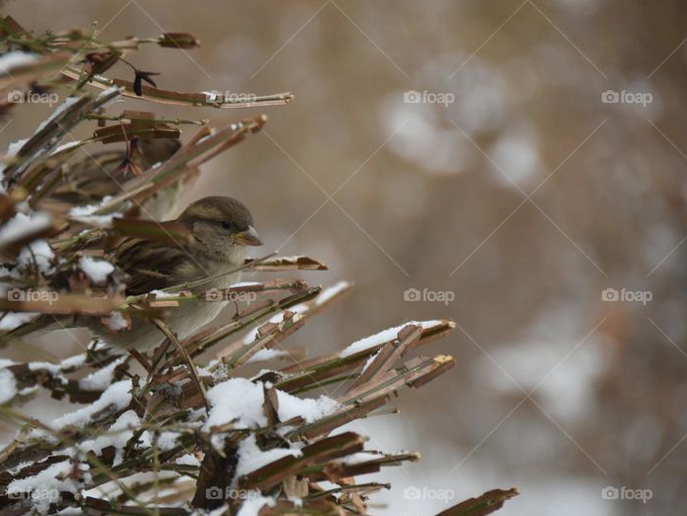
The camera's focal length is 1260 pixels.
[request] Please tell me the depth of the house sparrow seen at (184, 265) as seen from the camera. Measure in inches. Round it. Return JSON.
[reply] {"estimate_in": 20}
